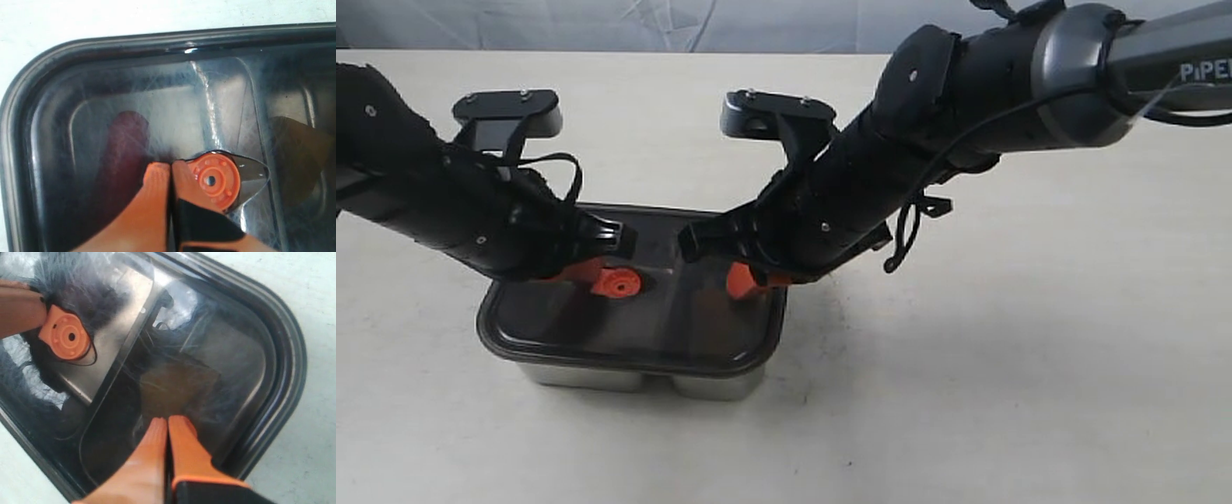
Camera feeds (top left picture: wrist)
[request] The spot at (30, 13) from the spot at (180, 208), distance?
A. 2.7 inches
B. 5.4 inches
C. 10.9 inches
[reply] B
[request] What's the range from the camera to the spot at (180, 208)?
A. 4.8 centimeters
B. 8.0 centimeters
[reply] B
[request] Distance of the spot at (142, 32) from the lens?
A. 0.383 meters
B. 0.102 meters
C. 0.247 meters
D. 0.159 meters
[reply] D
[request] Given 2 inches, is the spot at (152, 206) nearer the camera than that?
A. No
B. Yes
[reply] A
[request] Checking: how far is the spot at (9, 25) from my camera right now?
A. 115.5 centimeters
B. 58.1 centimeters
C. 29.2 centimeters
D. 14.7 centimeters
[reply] D
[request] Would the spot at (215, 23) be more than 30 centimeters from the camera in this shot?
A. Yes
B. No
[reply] B
